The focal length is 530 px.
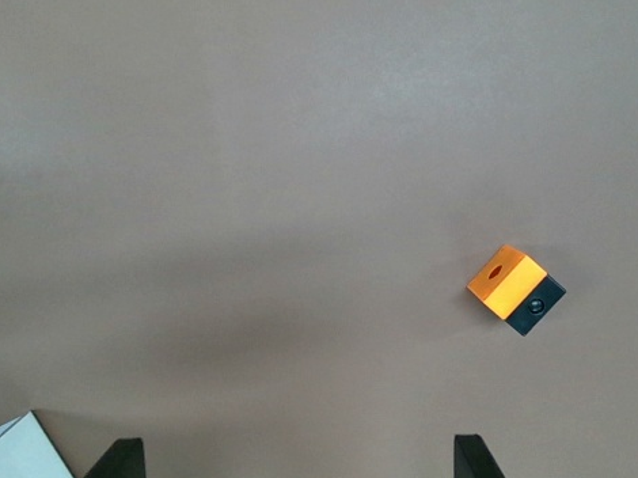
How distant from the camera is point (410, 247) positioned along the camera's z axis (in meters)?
0.648

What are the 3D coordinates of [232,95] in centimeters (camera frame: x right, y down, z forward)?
(-10.0, -16.7, 62.2)

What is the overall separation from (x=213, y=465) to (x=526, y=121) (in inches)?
23.43

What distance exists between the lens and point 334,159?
0.632 meters

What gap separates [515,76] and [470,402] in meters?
0.413

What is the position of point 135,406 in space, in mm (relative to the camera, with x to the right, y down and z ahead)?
(-241, 220, 688)

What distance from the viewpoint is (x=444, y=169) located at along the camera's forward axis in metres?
0.631

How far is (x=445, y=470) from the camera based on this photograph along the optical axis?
69.8cm

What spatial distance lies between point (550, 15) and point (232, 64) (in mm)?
371

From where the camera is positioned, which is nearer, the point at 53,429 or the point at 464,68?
the point at 464,68

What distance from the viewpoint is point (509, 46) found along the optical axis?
0.606m

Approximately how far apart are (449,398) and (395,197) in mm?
275

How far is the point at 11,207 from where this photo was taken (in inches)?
25.51

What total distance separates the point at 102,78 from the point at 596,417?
2.484 ft

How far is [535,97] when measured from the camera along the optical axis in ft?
2.017

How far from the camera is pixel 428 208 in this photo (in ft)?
2.098

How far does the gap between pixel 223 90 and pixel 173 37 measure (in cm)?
8.1

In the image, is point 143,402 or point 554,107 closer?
point 554,107

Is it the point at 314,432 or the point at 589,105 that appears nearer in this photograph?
the point at 589,105

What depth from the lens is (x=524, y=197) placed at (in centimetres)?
63.5

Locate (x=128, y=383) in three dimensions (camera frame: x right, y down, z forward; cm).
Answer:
(-24.7, 18.8, 68.3)
